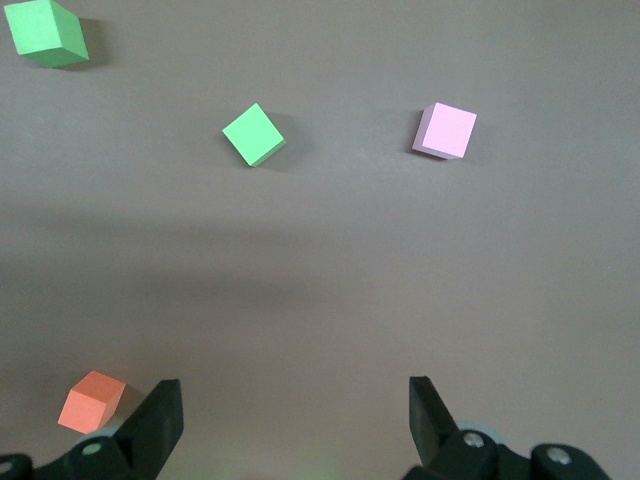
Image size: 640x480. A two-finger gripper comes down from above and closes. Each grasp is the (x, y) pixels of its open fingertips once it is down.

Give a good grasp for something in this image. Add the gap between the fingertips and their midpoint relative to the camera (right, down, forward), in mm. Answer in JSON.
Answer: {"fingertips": [[235, 154], [279, 120]], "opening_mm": 80, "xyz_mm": [-94, -150, 558]}

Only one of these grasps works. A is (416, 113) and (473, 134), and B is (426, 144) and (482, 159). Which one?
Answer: A

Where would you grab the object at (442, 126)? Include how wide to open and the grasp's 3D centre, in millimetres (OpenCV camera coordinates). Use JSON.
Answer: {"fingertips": [[436, 101], [446, 164]], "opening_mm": 90, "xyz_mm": [172, -156, 556]}

